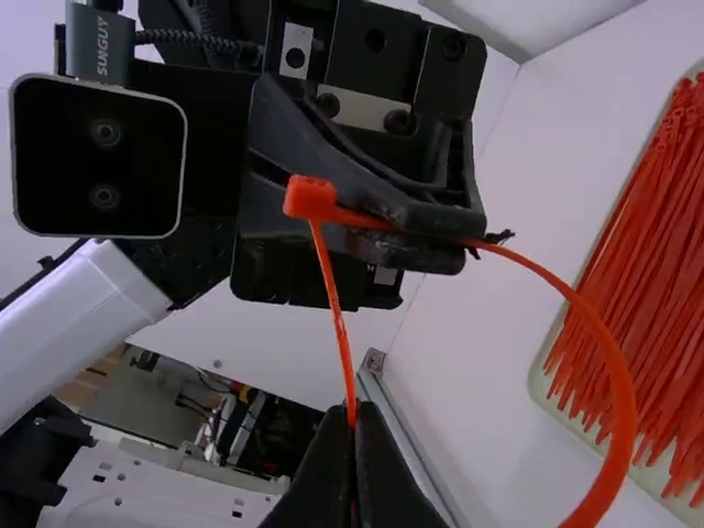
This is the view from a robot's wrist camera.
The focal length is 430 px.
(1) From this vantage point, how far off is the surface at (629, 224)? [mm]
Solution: Roughly 414 millimetres.
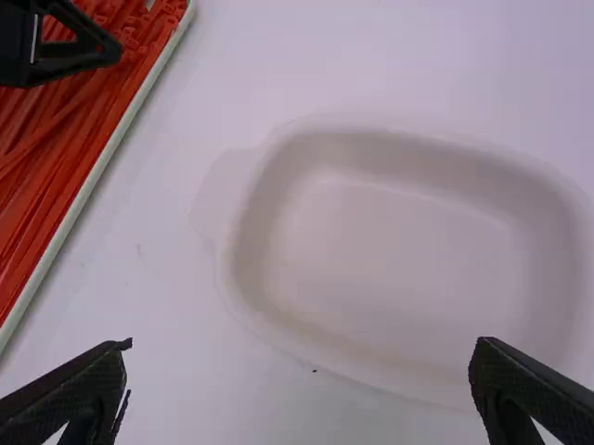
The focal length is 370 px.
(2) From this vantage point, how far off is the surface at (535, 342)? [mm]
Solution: Roughly 193 millimetres.
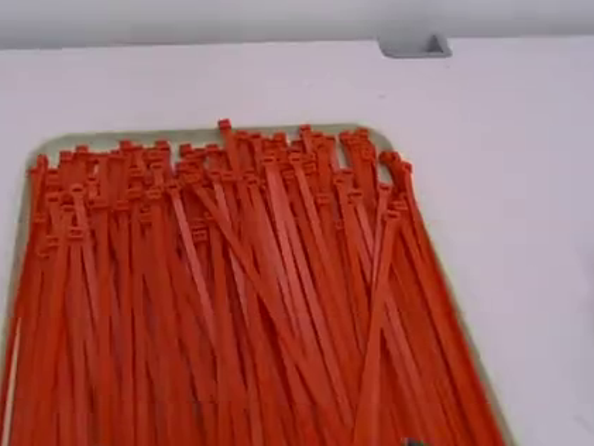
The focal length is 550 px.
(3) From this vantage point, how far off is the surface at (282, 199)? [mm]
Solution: Roughly 362 millimetres.
